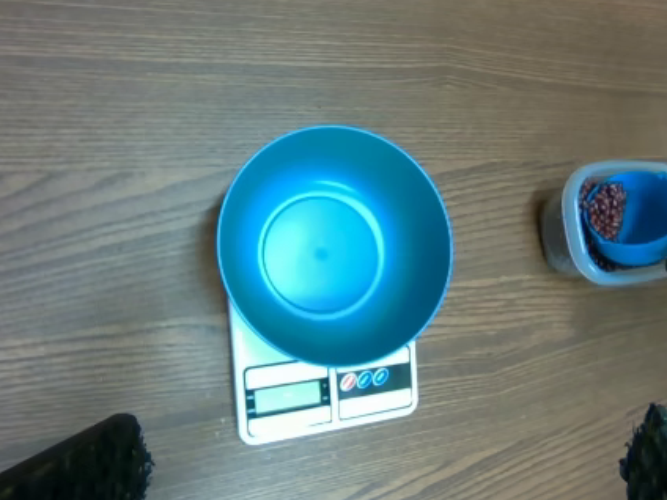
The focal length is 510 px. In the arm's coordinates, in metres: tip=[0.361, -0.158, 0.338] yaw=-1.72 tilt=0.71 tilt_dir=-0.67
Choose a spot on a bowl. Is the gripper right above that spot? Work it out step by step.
Bowl: at (335, 230)
Spot straight below the gripper: (223, 361)
Offset right in the picture ≈ 0.079 m
Offset up in the picture ≈ 0.107 m
Picture right, in the arm's axes = (cos(yaw), sin(yaw)) = (cos(-1.72), sin(-1.72)) = (-0.149, -0.989)
Picture up, in the arm's axes = (-sin(yaw), cos(yaw)) = (0.989, -0.149)
Move = offset right × picture right + offset up × picture up = 0.079 × (-0.149, -0.989) + 0.107 × (0.989, -0.149) = (0.094, -0.094) m
Goal = tip + move = (0.361, -0.158) + (0.094, -0.094) = (0.455, -0.252) m
Length of the move = √(0.094² + (-0.094)²) = 0.133 m
Lined up (within 0.02 m)? 0.133 ≥ 0.02, so no
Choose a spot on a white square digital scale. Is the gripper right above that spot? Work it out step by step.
White square digital scale: at (299, 398)
Spot straight below the gripper: (223, 361)
Offset right in the picture ≈ 0.059 m
Offset up in the picture ≈ -0.030 m
Picture right, in the arm's axes = (cos(yaw), sin(yaw)) = (cos(-1.72), sin(-1.72)) = (-0.149, -0.989)
Picture up, in the arm's axes = (-sin(yaw), cos(yaw)) = (0.989, -0.149)
Move = offset right × picture right + offset up × picture up = 0.059 × (-0.149, -0.989) + (-0.030) × (0.989, -0.149) = (-0.038, -0.054) m
Goal = tip + move = (0.361, -0.158) + (-0.038, -0.054) = (0.323, -0.212) m
Length of the move = √((-0.038)² + (-0.054)²) = 0.066 m
Lined up (within 0.02 m)? 0.066 ≥ 0.02, so no
